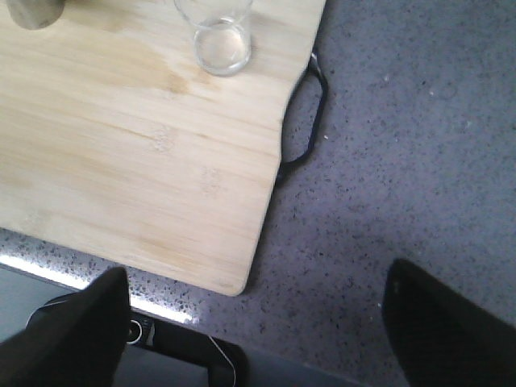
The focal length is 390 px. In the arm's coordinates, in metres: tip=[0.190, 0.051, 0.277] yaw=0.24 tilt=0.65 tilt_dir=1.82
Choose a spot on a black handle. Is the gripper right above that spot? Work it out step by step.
Black handle: pixel (322, 105)
Going straight down, the gripper lands at: (264, 299)
Offset right in the image ≈ 0.049 m
Offset up in the image ≈ 0.141 m
Image right, in the arm's axes = (cos(yaw), sin(yaw)) = (cos(0.24), sin(0.24)) = (0.971, 0.238)
Image up, in the arm's axes = (-sin(yaw), cos(yaw)) = (-0.238, 0.971)
Move = offset right × image right + offset up × image up = 0.049 × (0.971, 0.238) + 0.141 × (-0.238, 0.971) = (0.014, 0.149) m
New position = tip + move = (0.190, 0.051) + (0.014, 0.149) = (0.204, 0.200) m
Distance to move = √(0.014² + 0.149²) = 0.150 m
Lined up (within 0.02 m)? 0.150 ≥ 0.02, so no
